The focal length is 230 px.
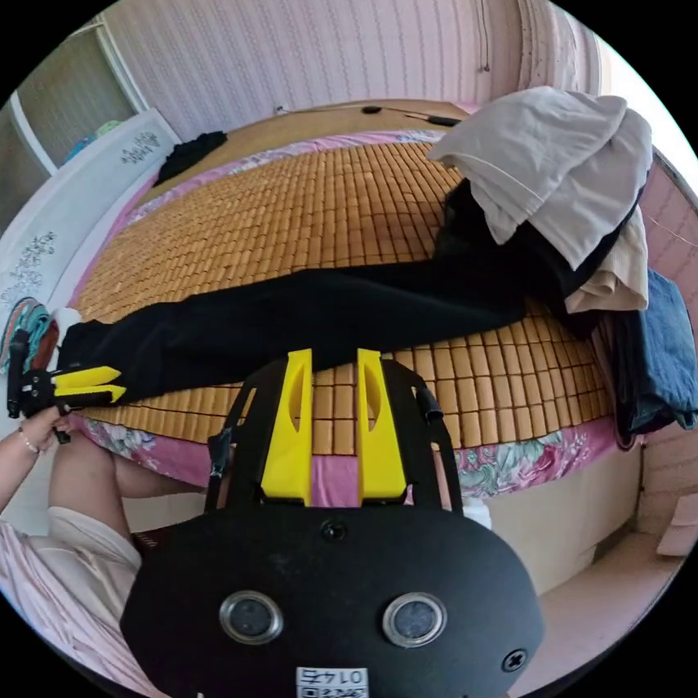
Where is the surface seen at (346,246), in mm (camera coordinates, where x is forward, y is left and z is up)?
(403, 3, 191)

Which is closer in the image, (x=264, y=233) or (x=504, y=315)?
(x=504, y=315)

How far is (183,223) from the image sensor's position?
552mm

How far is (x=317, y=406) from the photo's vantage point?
0.283 metres

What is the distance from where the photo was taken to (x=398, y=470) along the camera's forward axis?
0.208 ft

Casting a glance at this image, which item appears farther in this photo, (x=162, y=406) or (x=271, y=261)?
(x=271, y=261)

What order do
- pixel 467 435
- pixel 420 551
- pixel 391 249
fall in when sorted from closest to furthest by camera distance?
pixel 420 551
pixel 467 435
pixel 391 249

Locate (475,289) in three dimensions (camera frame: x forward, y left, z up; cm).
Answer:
(31.7, -19.6, 9.2)

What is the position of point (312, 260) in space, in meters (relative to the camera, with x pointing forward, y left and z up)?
(0.398, 0.066, 0.162)

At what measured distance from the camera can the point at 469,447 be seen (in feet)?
0.805

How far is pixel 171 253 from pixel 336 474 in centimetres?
67.8

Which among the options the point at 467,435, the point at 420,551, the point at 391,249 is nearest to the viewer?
the point at 420,551

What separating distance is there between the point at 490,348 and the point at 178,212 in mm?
1005

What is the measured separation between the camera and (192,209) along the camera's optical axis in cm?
58.5

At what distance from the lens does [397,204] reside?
44.7 cm

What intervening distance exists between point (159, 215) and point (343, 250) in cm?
88.0

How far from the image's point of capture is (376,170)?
525mm

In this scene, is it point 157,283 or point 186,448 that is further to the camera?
point 157,283

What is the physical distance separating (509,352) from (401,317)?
169mm

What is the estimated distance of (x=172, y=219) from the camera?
58.4 centimetres

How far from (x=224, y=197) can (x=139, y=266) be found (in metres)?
0.352

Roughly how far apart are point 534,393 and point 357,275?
31.7 centimetres

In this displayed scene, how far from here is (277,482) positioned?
2.30 inches
